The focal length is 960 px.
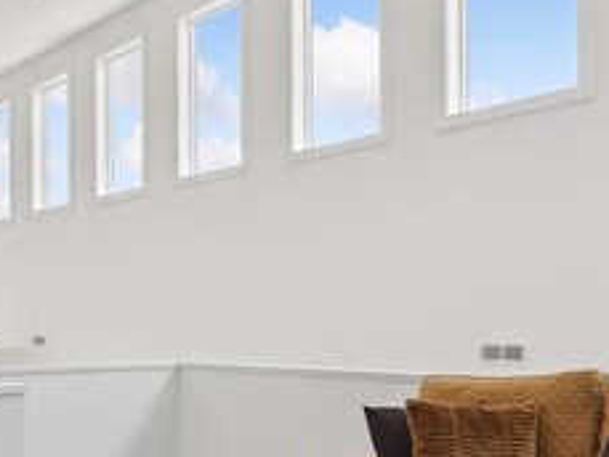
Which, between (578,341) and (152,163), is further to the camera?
(152,163)

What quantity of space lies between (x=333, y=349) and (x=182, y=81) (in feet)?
8.13

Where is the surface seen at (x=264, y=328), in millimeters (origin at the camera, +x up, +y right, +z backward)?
(-620, -255, -5974)

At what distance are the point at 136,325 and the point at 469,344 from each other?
3.02 metres

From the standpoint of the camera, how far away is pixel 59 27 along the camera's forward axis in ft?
25.0

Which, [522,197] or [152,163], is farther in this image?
[152,163]

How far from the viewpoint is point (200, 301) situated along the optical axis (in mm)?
6494

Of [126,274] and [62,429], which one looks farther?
[126,274]

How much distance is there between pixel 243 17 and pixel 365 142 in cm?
144

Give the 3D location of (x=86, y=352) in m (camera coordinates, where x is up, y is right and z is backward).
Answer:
(-1.01, -1.79, -7.68)

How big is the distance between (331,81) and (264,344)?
1626 millimetres

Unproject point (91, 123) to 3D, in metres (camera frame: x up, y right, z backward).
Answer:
(0.88, -1.76, -7.86)

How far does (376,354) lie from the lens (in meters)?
5.30

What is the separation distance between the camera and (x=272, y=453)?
5014 mm

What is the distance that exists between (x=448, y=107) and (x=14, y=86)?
206 inches

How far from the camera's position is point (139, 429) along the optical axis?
5.38m

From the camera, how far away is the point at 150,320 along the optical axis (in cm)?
697

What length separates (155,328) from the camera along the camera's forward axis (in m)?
6.92

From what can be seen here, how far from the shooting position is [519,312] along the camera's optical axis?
4719mm

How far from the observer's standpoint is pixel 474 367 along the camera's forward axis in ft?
15.9

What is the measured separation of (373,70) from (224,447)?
2.28 m
